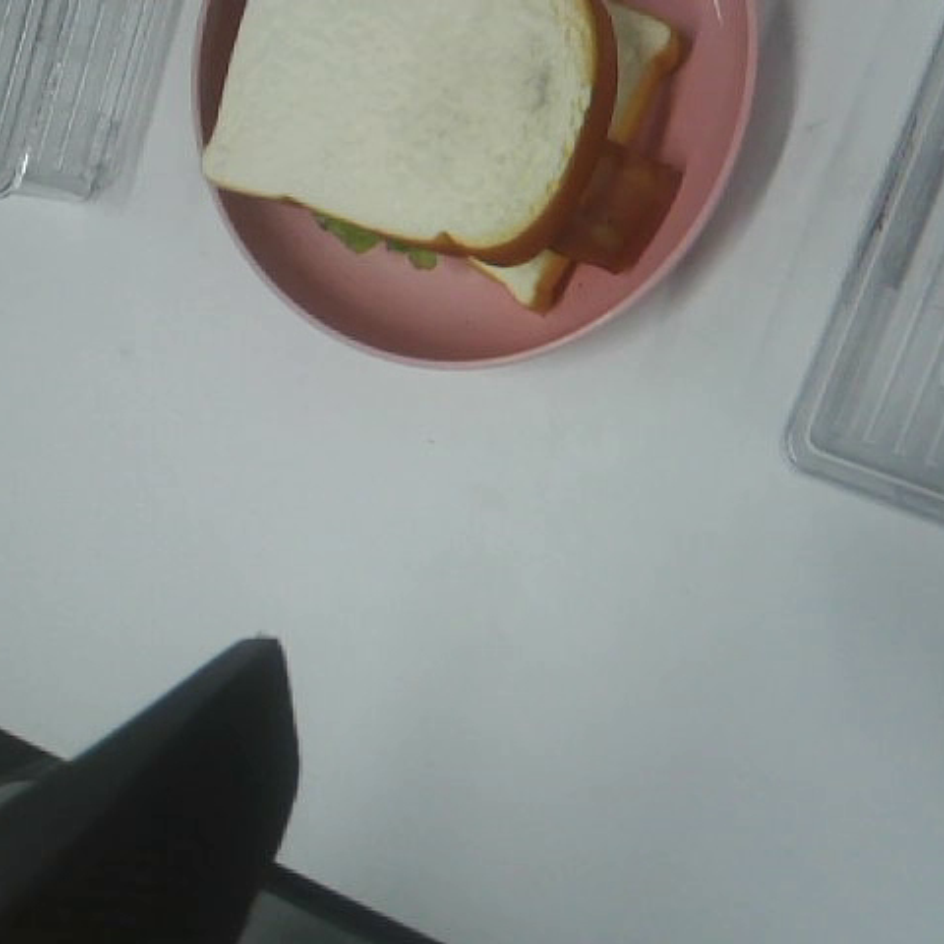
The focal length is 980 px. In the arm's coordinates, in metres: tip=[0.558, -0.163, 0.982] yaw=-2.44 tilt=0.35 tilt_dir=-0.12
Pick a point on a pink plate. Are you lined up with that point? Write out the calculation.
Pink plate: pixel (447, 315)
Where the gripper would land: (753, 454)
Offset right in the image ≈ -0.114 m
Offset up in the image ≈ 0.048 m
Image right, in the arm's axes = (cos(yaw), sin(yaw)) = (cos(-2.44), sin(-2.44)) = (-0.764, -0.645)
Image up, in the arm's axes = (-sin(yaw), cos(yaw)) = (0.645, -0.764)
Move = offset right × image right + offset up × image up = -0.114 × (-0.764, -0.645) + 0.048 × (0.645, -0.764) = (0.118, 0.037) m
Target = tip + move = (0.558, -0.163) + (0.118, 0.037) = (0.676, -0.126) m
Length of the move = √(0.118² + 0.037²) = 0.124 m
Lined up (within 0.02 m)? 0.124 ≥ 0.02, so no
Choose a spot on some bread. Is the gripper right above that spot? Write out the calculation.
Bread: pixel (439, 126)
Where the gripper would land: (753, 454)
Offset right in the image ≈ -0.100 m
Offset up in the image ≈ 0.108 m
Image right, in the arm's axes = (cos(yaw), sin(yaw)) = (cos(-2.44), sin(-2.44)) = (-0.764, -0.645)
Image up, in the arm's axes = (-sin(yaw), cos(yaw)) = (0.645, -0.764)
Move = offset right × image right + offset up × image up = -0.100 × (-0.764, -0.645) + 0.108 × (0.645, -0.764) = (0.146, -0.018) m
Target = tip + move = (0.558, -0.163) + (0.146, -0.018) = (0.704, -0.181) m
Length of the move = √(0.146² + (-0.018)²) = 0.147 m
Lined up (within 0.02 m)? 0.147 ≥ 0.02, so no
